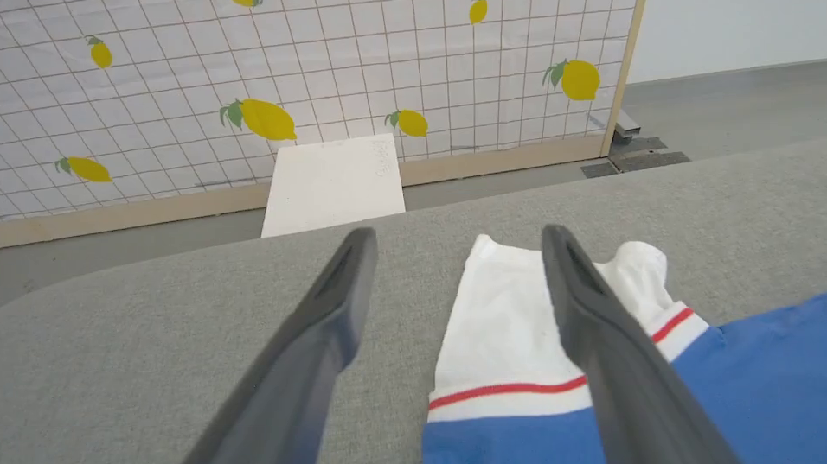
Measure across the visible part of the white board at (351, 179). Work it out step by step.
True size: about 21.9 cm
Edge pixels: (270, 193), (398, 172)
Size in pixels = sqrt((398 - 270)^2 + (193 - 172)^2) = 130 px
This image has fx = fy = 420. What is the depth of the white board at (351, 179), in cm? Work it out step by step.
Depth = focal length * true size / size in pixels = 420 * 21.9 / 130 = 70.8 cm
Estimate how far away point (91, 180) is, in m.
0.771
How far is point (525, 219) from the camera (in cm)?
32.7
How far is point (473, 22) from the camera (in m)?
0.705
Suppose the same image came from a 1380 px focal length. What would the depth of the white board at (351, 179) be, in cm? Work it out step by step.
Depth = focal length * true size / size in pixels = 1380 * 21.9 / 130 = 232.5 cm
